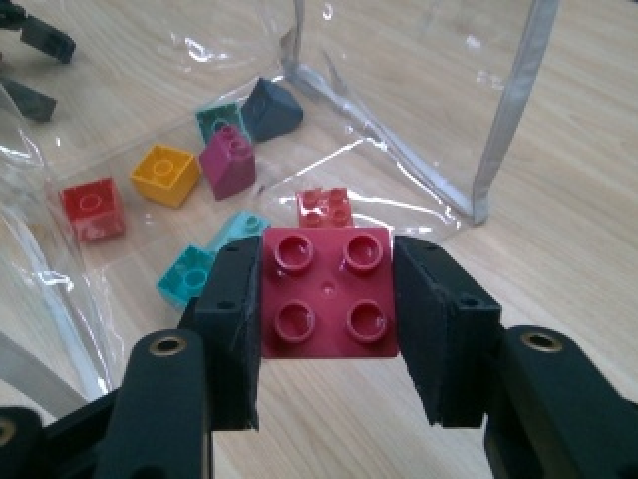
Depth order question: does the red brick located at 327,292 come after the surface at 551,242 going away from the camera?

No.

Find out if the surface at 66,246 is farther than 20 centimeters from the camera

Yes.

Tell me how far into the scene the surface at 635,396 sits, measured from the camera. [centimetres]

22.2 centimeters.

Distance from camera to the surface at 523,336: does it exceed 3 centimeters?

Yes.

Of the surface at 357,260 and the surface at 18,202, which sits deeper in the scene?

The surface at 18,202.

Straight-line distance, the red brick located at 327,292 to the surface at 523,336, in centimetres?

4.3 centimeters.

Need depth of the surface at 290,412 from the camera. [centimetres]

21.4 centimeters.

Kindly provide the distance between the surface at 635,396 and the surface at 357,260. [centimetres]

19.9 centimeters.

